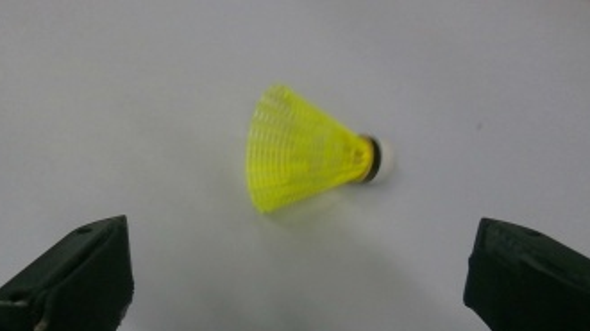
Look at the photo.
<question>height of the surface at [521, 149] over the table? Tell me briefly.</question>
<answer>Its height is 0.0 centimeters.</answer>
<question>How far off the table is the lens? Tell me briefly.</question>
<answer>The camera is at 19.9 centimeters.</answer>
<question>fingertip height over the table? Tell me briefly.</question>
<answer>The tips are 9.4 centimeters up.</answer>
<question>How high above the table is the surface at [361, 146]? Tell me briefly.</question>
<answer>Its height is 2.8 centimeters.</answer>
